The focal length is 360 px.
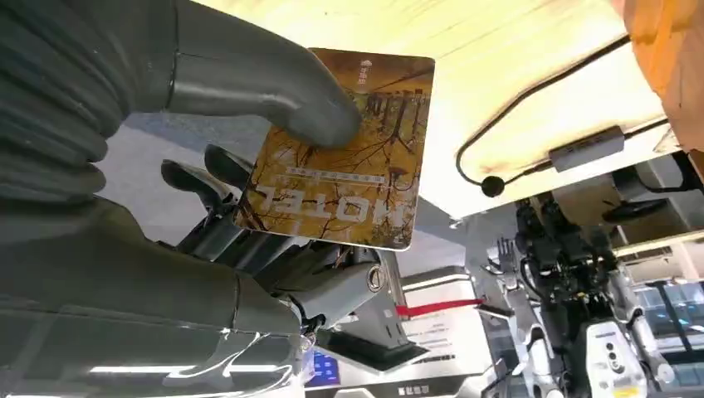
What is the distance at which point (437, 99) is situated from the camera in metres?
0.270

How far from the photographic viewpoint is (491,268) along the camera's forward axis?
6.449 feet

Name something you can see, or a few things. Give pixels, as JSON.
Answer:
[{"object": "golden hotel card", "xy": [344, 149]}]

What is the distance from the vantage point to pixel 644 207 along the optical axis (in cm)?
223.7
